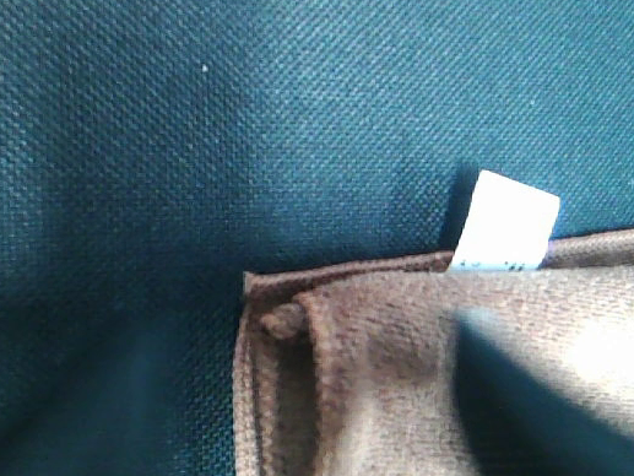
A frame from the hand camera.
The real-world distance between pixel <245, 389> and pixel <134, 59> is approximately eight centimetres.
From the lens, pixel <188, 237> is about fourteen centimetres away.
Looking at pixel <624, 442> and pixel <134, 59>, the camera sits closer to pixel <624, 442>.
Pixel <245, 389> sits fourteen centimetres from the camera.
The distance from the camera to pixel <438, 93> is sixteen centimetres.
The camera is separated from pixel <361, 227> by fifteen centimetres.
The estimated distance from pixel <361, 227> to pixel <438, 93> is four centimetres.
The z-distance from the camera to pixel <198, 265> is fourteen centimetres.
